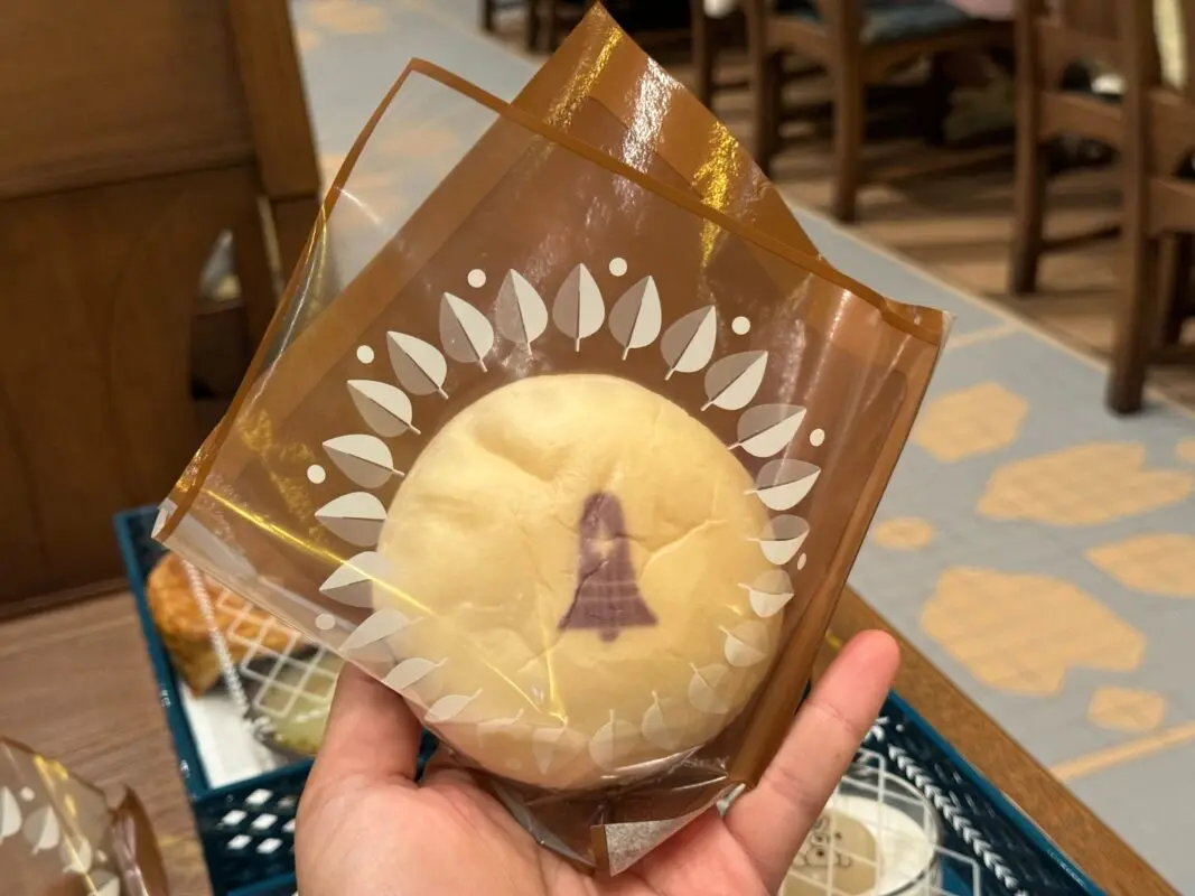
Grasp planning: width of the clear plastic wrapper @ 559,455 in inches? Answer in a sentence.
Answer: It's about 7.0 inches across.
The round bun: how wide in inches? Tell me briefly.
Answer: Roughly 3.7 inches.
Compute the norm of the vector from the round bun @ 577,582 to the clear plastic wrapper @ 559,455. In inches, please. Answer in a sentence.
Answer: It's about 1.1 inches.
